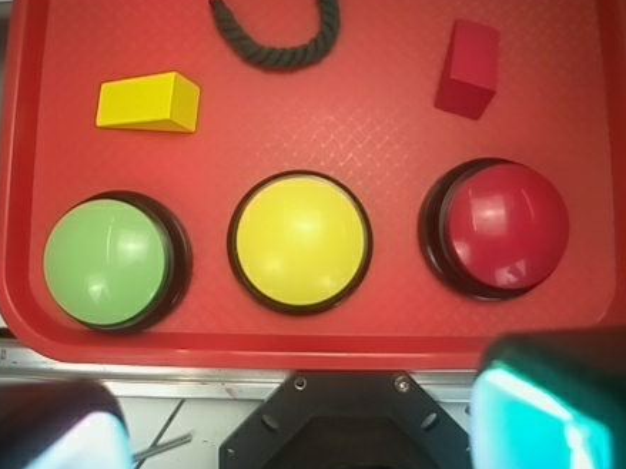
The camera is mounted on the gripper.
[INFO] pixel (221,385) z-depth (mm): 286
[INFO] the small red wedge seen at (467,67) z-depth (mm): 290
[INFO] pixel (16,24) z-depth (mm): 294
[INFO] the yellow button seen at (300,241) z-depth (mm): 260
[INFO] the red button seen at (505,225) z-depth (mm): 269
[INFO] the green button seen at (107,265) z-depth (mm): 255
